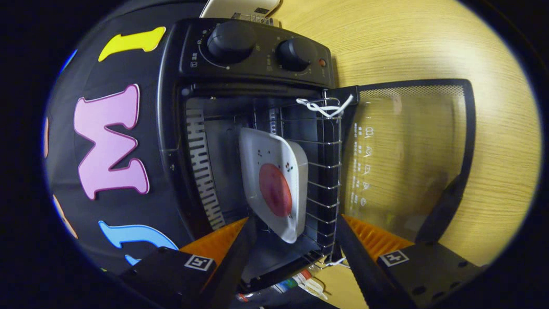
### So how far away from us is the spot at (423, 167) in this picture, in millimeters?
109 mm

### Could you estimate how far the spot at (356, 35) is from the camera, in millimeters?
139 mm

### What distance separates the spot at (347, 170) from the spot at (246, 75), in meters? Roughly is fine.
0.16 m

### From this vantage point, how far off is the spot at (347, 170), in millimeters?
183 mm

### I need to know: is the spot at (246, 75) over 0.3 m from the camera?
nope

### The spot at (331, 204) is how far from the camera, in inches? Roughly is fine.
6 in

